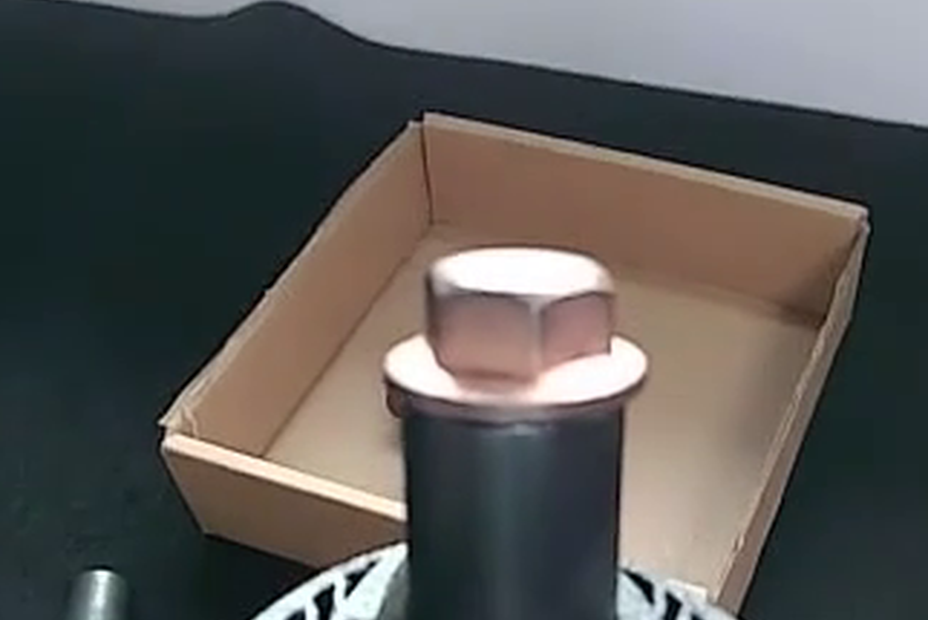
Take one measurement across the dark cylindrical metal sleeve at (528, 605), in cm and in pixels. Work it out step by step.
Actual span ≈ 1.9 cm
Edges: (410, 608), (614, 604)
Span in the image = √((614 − 410)² + (608 − 604)²) = 204 px
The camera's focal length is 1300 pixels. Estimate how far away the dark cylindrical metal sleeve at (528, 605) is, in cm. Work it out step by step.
Distance = focal length × actual span ÷ span in the image = 1300 × 1.9 ÷ 204 = 12.1 cm
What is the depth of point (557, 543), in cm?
11.3
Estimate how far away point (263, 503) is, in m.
0.346
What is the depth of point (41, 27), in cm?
58.6
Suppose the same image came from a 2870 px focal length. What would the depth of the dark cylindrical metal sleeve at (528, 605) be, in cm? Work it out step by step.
Distance = focal length × actual span ÷ span in the image = 2870 × 1.9 ÷ 204 = 26.7 cm
